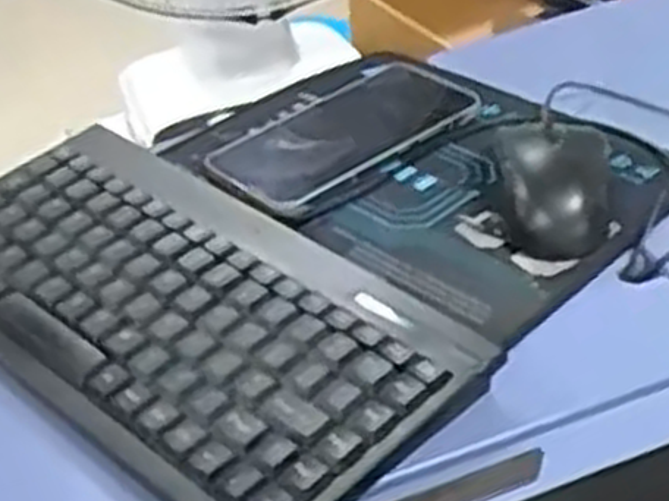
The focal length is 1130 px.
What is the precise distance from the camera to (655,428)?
478 millimetres

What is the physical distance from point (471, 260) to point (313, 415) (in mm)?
156

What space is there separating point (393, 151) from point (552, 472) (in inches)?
9.54

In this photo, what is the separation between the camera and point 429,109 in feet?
2.198

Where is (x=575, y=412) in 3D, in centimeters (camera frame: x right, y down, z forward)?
(10.3, 6.9, 48.7)

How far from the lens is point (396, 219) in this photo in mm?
609

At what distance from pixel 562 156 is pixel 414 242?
3.53 inches

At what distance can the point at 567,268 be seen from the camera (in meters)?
0.564

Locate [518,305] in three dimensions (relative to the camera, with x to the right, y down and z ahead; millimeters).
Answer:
(88, 26, 543)

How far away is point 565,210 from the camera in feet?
1.899

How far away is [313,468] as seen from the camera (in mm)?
433

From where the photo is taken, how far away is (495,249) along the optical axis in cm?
58.2

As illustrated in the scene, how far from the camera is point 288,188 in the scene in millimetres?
625

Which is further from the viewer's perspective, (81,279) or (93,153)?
(93,153)

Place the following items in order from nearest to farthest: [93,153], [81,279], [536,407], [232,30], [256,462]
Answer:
1. [256,462]
2. [536,407]
3. [81,279]
4. [93,153]
5. [232,30]

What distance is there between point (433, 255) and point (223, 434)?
17.5 centimetres

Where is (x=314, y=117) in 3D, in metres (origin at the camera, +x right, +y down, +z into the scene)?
(-0.012, -0.079, 0.679)

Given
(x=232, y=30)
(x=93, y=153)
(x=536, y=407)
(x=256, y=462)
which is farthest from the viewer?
(x=232, y=30)

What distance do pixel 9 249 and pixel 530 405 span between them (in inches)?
10.39

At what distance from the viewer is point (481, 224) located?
59.6 centimetres

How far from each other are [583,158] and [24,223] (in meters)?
0.291

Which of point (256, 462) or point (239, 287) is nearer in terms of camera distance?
point (256, 462)

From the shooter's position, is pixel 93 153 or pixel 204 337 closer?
pixel 204 337
